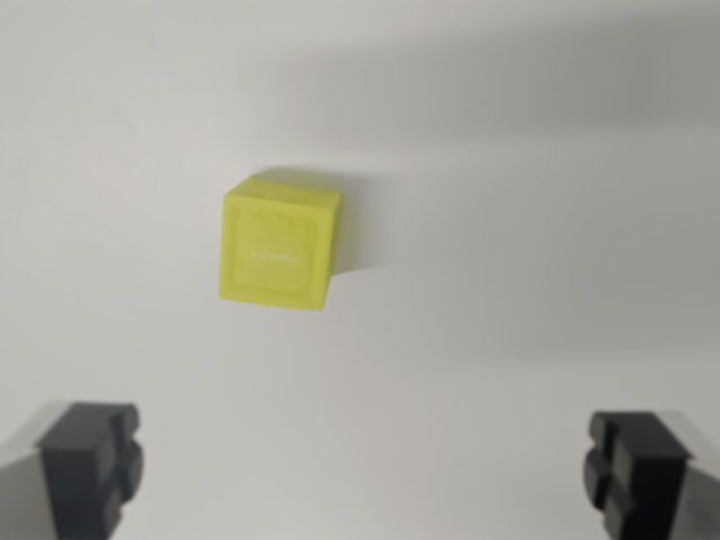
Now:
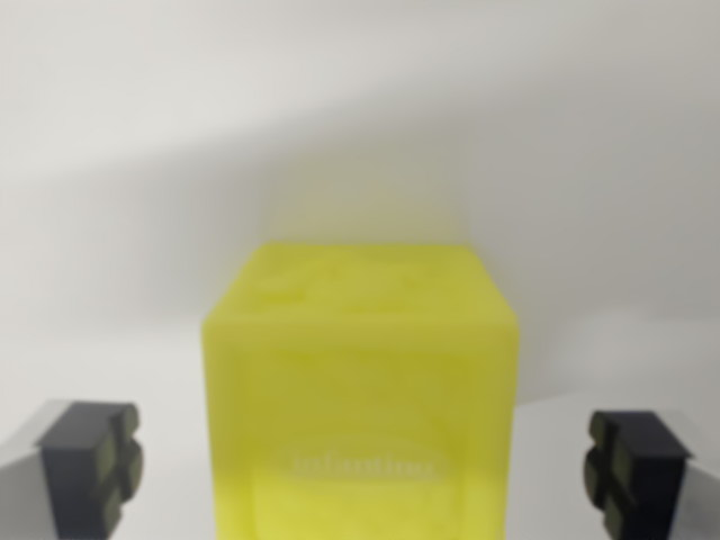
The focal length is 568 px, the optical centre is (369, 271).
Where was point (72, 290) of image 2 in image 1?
[158, 188]
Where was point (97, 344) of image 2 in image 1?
[166, 215]
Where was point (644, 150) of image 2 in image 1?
[417, 158]
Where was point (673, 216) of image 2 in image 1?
[429, 189]
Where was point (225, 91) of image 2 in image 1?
[239, 109]
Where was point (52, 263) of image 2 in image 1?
[151, 174]
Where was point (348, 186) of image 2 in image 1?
[288, 157]
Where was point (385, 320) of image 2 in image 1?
[286, 205]
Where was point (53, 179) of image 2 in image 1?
[158, 136]
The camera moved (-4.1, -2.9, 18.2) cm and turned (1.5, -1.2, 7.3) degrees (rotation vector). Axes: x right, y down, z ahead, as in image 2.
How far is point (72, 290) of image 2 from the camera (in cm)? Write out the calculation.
Same point in image 1: (158, 188)
Lens distortion: small
Corrected for the turn = (158, 188) rotated by (-1.5, 1.2, -7.3) degrees = (164, 230)
Parallax in x = 164 - 72 = 92 px
Pixels from centre = 164 - 369 = -205 px
Depth = (focal length × move right - pixels from centre × move ahead) / parallax = (568 × (-4.1) - (-205) × 18.2) / 92 = (-2328.8 - (-3731)) / 92 = 1402.2 / 92 = 15.2 cm
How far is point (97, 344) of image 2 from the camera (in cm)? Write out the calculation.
Same point in image 1: (166, 215)
Lens distortion: small
Corrected for the turn = (166, 215) rotated by (-1.5, 1.2, -7.3) degrees = (175, 256)
Parallax in y = 256 - 344 = -88 px
Pixels from centre = 256 - 271 = -15 px
Depth = (focal length × move down - pixels from centre × move ahead) / parallax = (568 × (-2.9) - (-15) × 18.2) / (-88) = (-1647.2 - (-273)) / (-88) = -1374.2 / (-88) = 15.6 cm
